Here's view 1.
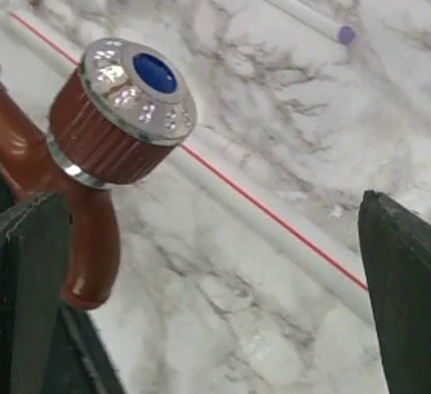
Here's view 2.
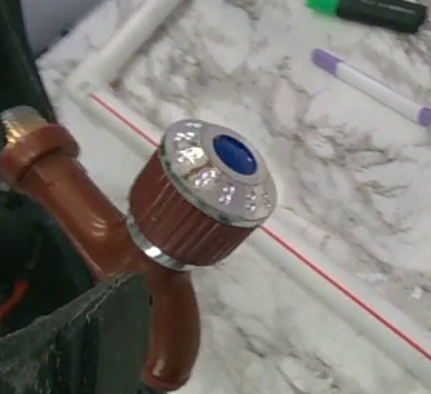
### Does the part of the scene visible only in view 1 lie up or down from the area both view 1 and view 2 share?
down

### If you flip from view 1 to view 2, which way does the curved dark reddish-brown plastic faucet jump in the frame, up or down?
down

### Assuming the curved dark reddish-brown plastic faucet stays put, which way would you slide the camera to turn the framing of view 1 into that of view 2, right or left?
left

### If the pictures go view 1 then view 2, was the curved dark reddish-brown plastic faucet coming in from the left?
yes

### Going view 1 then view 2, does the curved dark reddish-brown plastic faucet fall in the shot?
yes

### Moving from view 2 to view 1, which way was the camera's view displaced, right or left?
right

